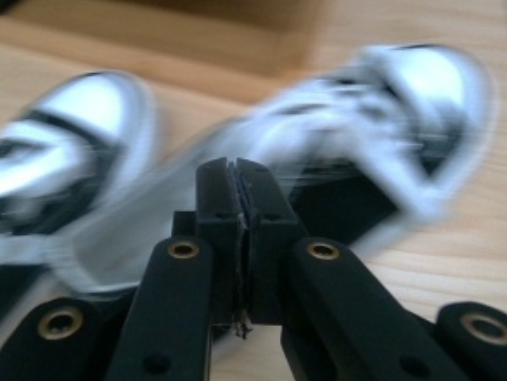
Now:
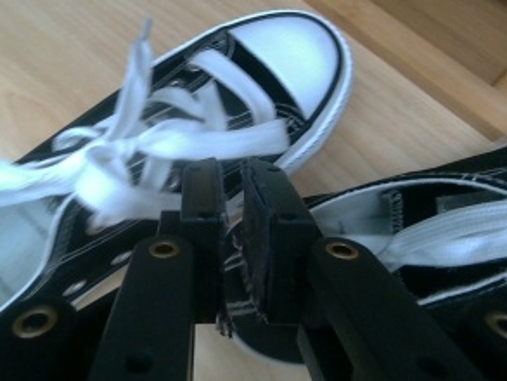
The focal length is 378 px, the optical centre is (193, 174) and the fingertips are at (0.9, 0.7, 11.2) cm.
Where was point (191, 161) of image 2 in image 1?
[13, 205]
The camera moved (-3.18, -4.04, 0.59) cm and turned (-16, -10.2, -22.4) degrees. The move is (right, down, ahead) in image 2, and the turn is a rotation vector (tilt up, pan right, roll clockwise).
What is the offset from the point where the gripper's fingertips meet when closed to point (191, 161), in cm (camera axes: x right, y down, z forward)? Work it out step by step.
Same point in image 1: (13, 205)
Lens distortion: small
With the camera's turn undone = (13, 205) rotated by (16, 10.2, 22.4) degrees = (105, 45)
Parallax in y = 45 - 161 = -116 px
Pixels from centre = 45 - 174 = -129 px
Depth = (focal length · move down - pixels from centre · move ahead) / parallax = (378 · (-4.04) - (-129) · 0.59) / (-116) = (-1527.12 - (-76.11)) / (-116) = -1451.01 / (-116) = 12.5 cm
Right of the camera = (x - centre x) · depth / focal length = (191 - 193) · 12.5 / 378 = -0.1 cm
Down from the camera = (y - centre y) · depth / focal length = (161 - 174) · 12.5 / 378 = -0.4 cm
Offset = (right, down, depth) - fingertips = (-0.1, -0.4, 12.5) - (0.9, 0.7, 11.2) = (-1.0, -1.1, 1.3) cm
Between the fingers? no
